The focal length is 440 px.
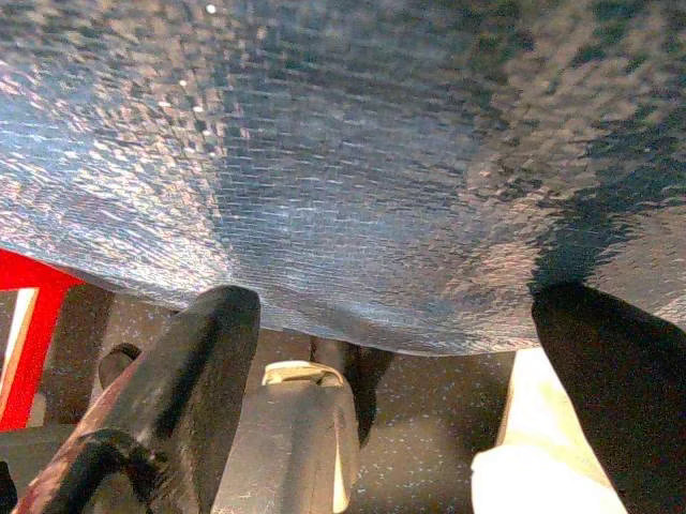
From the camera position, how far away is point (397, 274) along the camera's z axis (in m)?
0.096

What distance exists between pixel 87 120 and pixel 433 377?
1.923ft

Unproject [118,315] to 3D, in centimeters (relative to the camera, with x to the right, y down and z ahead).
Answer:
(-34.8, 9.8, 66.5)

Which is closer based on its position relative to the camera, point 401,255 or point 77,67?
point 77,67

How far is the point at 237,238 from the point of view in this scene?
0.294 ft

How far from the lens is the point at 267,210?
7.5cm

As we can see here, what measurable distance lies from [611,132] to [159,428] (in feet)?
0.223

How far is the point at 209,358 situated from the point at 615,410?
0.221 ft

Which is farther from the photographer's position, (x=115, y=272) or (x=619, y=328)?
(x=115, y=272)

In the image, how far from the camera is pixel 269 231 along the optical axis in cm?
8.2

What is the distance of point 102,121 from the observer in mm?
61

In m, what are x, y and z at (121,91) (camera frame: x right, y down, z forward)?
(-0.029, -0.021, 0.057)

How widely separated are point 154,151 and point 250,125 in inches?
0.64

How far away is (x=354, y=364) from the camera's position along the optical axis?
0.550 m

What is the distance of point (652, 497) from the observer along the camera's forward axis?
6.6 cm

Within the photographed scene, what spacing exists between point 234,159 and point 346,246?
2.8 centimetres

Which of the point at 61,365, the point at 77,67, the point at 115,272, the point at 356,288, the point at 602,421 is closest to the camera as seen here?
the point at 77,67

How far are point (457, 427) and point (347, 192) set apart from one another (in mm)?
602

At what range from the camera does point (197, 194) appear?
74 millimetres

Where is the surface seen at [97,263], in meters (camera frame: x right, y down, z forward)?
(-0.080, 0.004, 0.139)

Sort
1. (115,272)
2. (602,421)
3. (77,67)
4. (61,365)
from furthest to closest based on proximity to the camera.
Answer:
(61,365)
(115,272)
(602,421)
(77,67)

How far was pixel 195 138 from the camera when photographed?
6.2 centimetres

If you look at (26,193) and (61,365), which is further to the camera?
(61,365)
